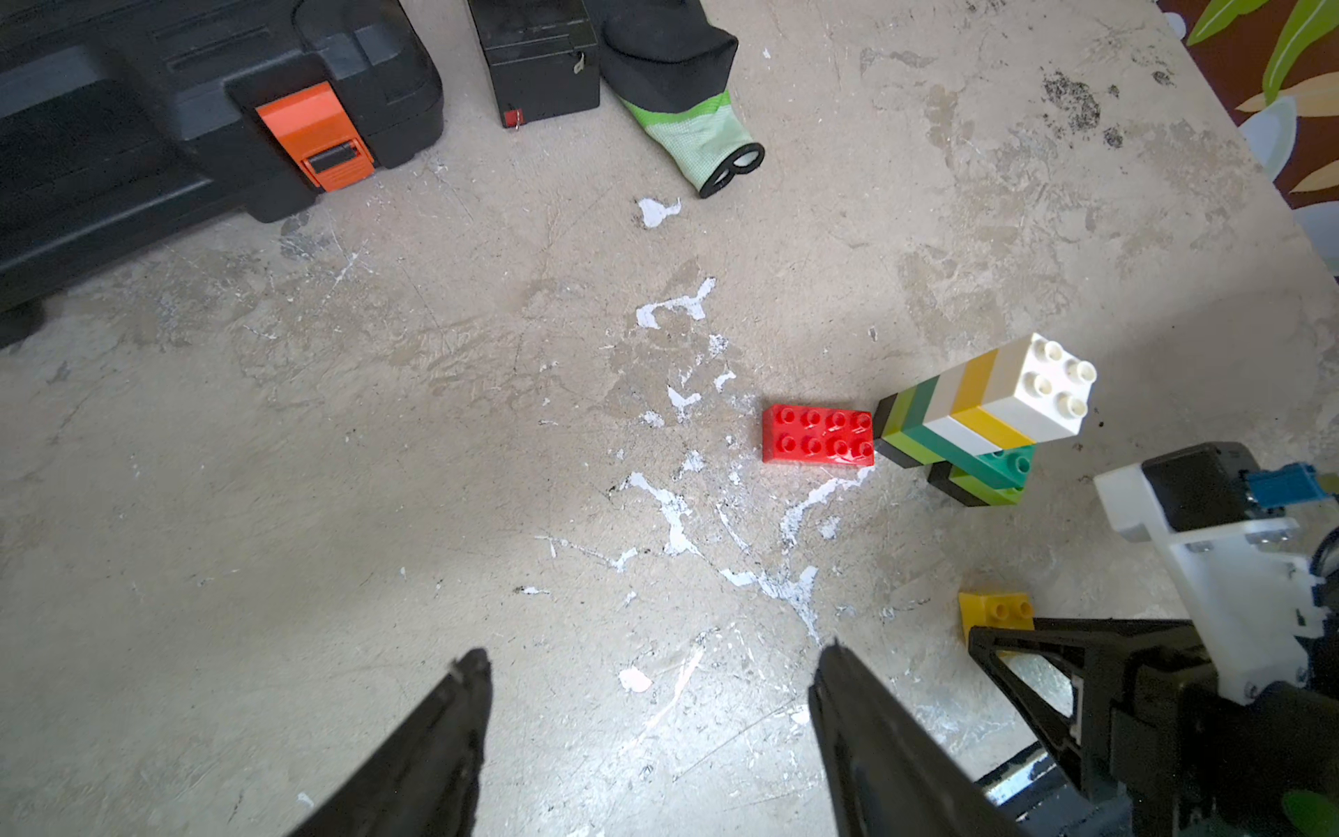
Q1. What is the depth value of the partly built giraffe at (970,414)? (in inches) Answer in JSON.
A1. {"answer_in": 8.7}

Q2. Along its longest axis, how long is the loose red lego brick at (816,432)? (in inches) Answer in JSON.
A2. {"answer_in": 2.7}

